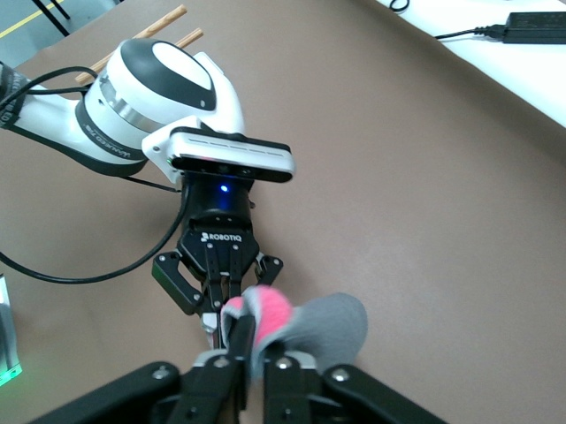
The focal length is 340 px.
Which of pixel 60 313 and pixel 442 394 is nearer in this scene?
pixel 442 394

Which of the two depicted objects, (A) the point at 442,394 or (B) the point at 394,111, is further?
(B) the point at 394,111

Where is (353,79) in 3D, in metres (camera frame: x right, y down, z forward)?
(0.133, -0.263, 0.668)

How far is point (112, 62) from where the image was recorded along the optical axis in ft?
1.107

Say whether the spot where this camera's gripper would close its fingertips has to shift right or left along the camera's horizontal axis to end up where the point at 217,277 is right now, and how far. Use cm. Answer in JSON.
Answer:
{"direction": "left", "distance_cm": 5.2}

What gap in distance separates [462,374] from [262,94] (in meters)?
0.589

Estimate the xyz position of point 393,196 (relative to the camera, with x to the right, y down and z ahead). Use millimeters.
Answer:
(175, -27, 549)

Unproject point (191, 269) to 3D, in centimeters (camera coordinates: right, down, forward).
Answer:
(-9.1, 5.5, 33.1)

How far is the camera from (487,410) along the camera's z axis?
41.0cm

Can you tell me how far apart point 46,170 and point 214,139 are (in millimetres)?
616

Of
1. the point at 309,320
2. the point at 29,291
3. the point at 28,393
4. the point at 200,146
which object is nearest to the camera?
the point at 309,320

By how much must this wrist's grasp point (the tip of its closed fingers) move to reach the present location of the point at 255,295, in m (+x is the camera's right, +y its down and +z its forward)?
(-0.004, -0.019, 0.004)

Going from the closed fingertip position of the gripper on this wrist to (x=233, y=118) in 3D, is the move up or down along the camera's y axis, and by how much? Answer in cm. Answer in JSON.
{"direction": "up", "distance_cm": 16.1}

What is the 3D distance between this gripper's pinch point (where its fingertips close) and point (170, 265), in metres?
0.182

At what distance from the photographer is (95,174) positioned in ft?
2.300

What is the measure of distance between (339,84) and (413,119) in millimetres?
164

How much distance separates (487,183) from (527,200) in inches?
2.31

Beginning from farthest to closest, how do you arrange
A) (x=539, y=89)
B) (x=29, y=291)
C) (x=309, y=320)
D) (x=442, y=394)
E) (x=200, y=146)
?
(x=29, y=291), (x=539, y=89), (x=442, y=394), (x=200, y=146), (x=309, y=320)

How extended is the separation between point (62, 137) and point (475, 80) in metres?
0.651

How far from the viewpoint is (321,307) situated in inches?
6.22

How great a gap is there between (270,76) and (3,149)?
64.8 centimetres

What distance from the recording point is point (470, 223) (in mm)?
507

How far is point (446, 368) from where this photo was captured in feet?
1.431

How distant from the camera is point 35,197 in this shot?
708mm

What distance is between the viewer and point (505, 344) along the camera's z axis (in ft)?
1.423

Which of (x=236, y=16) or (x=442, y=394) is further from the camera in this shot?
(x=236, y=16)

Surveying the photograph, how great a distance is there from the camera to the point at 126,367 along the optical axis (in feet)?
1.710
